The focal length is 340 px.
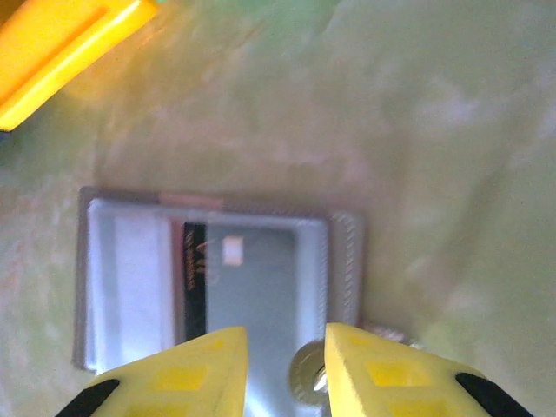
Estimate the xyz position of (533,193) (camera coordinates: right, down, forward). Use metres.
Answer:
(0.073, -0.005, 0.096)

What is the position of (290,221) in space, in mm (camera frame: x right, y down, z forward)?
(4, 4, 125)

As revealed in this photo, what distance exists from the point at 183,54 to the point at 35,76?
6.7 cm

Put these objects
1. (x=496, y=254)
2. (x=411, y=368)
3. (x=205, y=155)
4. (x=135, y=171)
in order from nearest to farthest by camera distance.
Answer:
1. (x=411, y=368)
2. (x=496, y=254)
3. (x=205, y=155)
4. (x=135, y=171)

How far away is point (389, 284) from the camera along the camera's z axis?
11.7 centimetres

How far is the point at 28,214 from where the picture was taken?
0.23 meters

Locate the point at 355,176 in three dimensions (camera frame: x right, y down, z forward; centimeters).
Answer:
(2.7, -1.2, 12.0)

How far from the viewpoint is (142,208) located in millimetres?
159

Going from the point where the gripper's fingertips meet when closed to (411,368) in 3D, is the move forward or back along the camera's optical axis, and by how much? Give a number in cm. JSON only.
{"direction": "back", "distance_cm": 2.4}

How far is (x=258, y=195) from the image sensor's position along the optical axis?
14.0cm

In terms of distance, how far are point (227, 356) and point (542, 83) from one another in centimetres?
11.0

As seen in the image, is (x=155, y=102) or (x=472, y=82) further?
(x=155, y=102)

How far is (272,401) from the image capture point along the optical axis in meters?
0.14

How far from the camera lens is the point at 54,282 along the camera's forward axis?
0.22 metres

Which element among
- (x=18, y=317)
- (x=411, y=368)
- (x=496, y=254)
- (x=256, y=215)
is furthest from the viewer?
(x=18, y=317)

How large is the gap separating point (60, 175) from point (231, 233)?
0.453 feet

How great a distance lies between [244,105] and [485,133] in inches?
3.48

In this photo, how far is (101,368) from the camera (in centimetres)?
17.9

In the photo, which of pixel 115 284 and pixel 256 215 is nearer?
pixel 256 215

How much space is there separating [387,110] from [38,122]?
8.48 inches

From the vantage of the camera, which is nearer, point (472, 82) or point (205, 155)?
point (472, 82)

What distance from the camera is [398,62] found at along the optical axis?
0.11m

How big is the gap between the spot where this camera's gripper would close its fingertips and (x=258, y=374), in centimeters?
5.4

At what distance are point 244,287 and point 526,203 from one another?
0.327ft

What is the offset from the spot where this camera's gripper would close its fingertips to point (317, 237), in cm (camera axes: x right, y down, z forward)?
(1.1, -2.6, 2.8)

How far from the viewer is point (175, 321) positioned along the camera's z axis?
0.15 m

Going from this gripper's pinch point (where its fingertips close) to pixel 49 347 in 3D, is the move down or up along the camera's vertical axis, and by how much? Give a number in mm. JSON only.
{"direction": "down", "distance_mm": 57}
